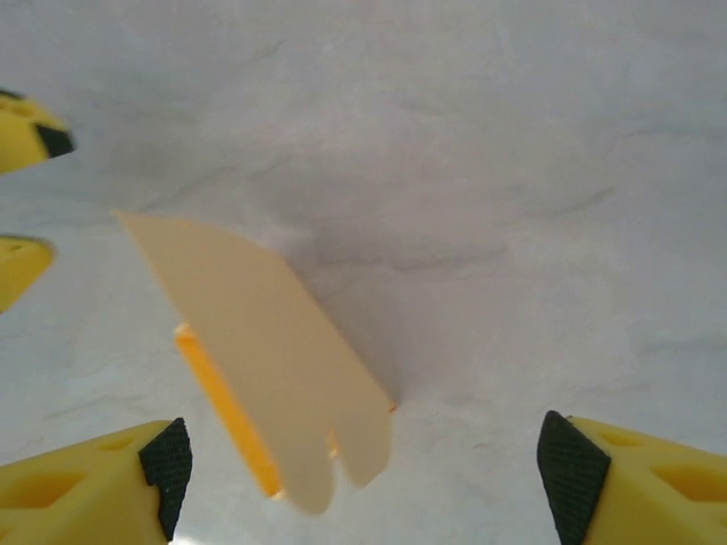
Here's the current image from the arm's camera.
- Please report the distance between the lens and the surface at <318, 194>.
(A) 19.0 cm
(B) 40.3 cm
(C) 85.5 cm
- B
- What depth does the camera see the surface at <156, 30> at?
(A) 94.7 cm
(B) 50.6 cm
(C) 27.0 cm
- B
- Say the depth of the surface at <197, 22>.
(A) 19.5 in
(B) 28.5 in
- A
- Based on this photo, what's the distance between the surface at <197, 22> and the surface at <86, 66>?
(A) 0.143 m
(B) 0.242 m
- A
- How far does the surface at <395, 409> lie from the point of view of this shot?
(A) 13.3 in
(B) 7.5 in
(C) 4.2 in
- A
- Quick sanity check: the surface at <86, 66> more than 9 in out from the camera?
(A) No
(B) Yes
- B
